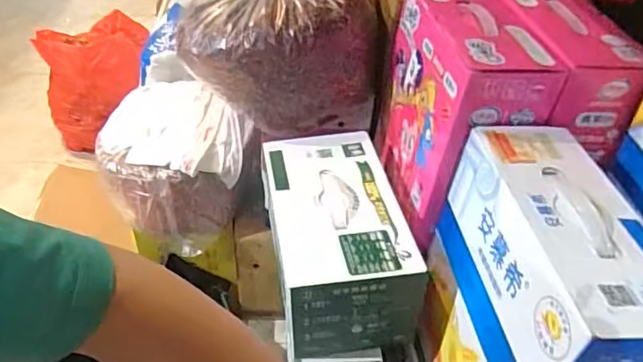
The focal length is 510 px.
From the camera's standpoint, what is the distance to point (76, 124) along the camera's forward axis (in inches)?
60.51

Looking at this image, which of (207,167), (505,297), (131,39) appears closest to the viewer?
(505,297)

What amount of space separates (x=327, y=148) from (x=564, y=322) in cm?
41.7

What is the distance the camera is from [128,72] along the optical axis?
4.925ft

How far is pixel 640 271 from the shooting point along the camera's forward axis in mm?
439

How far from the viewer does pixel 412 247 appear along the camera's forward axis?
2.030ft

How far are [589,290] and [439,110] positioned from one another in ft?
0.901

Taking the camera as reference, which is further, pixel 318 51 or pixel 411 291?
pixel 318 51

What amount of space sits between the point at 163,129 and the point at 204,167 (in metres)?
0.184

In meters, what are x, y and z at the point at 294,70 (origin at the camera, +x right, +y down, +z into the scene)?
(-0.043, -0.160, 0.743)

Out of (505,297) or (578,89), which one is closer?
(505,297)

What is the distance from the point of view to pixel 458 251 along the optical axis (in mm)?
630

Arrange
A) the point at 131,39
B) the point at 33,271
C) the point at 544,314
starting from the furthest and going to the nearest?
the point at 131,39 > the point at 544,314 > the point at 33,271

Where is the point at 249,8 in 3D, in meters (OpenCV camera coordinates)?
(-0.109, -0.254, 0.752)

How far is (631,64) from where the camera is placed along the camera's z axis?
0.590 m

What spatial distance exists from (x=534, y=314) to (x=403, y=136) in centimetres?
33.7

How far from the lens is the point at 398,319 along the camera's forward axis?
0.644m

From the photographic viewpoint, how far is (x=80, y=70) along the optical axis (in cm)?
144.3

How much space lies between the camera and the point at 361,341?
2.157ft

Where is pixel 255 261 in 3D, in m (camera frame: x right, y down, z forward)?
(-0.138, 0.163, 1.032)

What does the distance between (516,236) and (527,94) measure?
0.546 ft

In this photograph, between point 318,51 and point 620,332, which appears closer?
point 620,332

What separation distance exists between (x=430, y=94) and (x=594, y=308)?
0.323 meters
